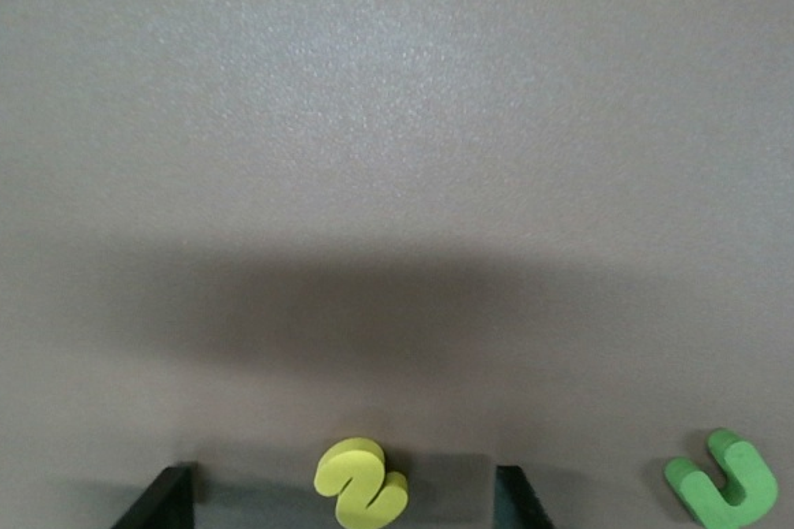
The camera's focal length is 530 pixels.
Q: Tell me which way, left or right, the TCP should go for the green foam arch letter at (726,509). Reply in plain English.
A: Should be right.
